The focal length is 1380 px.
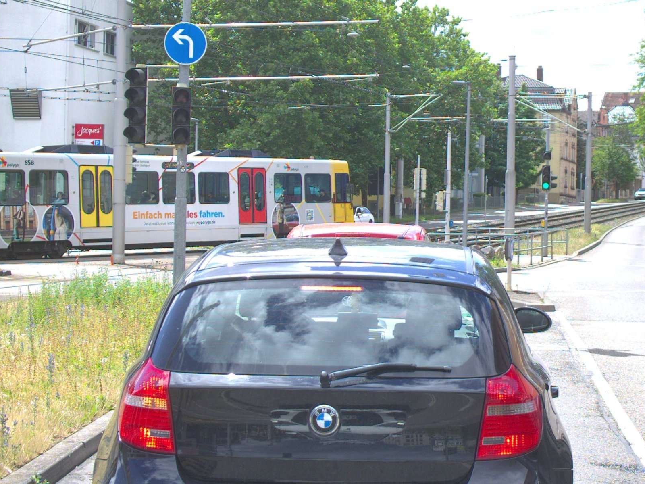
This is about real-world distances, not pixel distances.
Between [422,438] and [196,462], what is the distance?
728mm

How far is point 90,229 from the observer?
45.2 metres

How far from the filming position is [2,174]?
42.8 meters

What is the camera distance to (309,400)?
171 inches

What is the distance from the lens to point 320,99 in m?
71.2

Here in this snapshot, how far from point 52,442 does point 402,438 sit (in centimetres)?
440

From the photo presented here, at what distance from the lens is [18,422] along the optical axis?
8664 mm

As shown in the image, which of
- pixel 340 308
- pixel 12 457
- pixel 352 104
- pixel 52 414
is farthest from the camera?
pixel 352 104

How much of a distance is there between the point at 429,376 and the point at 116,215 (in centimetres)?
4212

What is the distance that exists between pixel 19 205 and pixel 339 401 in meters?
39.9

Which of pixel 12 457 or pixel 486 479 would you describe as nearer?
pixel 486 479

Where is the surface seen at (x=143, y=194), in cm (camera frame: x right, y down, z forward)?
(-608, -161, 4689)

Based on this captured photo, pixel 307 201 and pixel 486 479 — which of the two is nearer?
pixel 486 479

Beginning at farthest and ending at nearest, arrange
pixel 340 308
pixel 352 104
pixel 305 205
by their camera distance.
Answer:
pixel 352 104 → pixel 305 205 → pixel 340 308

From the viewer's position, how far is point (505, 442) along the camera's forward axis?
4474 mm

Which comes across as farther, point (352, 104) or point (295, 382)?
point (352, 104)

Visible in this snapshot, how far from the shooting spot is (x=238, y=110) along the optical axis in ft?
257

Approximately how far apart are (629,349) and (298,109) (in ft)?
180

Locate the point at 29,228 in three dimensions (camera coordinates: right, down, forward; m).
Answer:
(-9.19, -0.43, 43.50)

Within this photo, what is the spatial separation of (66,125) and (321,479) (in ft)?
217

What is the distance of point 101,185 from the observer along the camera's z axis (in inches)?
1794

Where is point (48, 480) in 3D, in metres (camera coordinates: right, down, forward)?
(-1.47, 1.27, 7.44)

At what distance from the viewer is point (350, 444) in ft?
14.3
